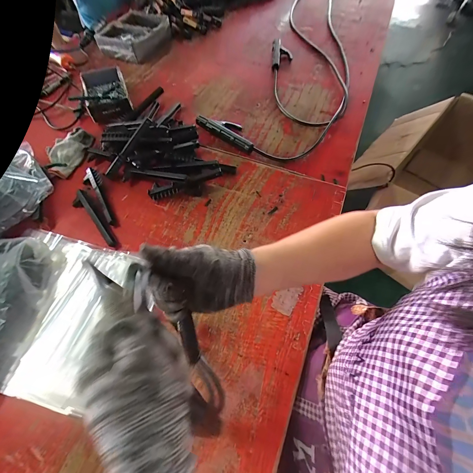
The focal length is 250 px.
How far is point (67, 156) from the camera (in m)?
0.655
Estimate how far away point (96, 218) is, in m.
0.543
